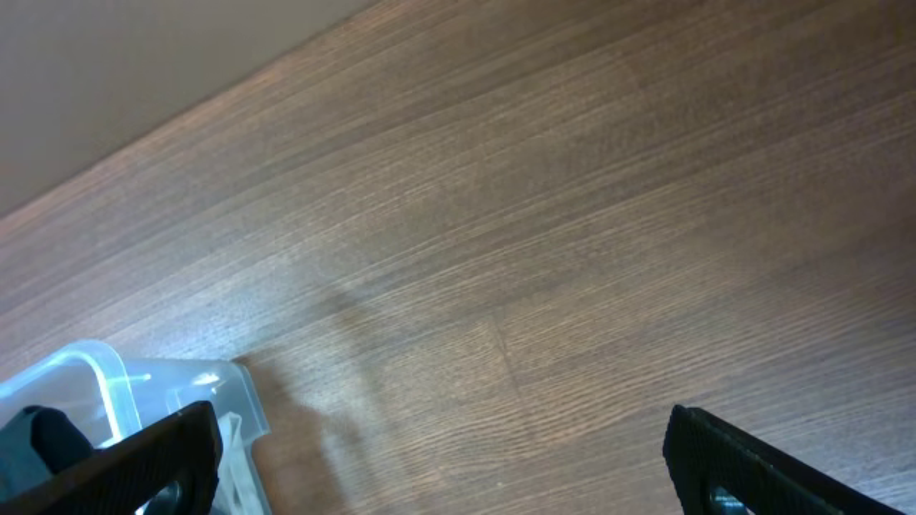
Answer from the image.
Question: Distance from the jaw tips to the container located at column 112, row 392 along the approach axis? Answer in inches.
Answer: 4.9 in.

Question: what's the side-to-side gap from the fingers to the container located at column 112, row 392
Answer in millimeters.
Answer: 188 mm left.

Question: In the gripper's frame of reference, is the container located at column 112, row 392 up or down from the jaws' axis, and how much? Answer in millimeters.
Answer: 102 mm down.

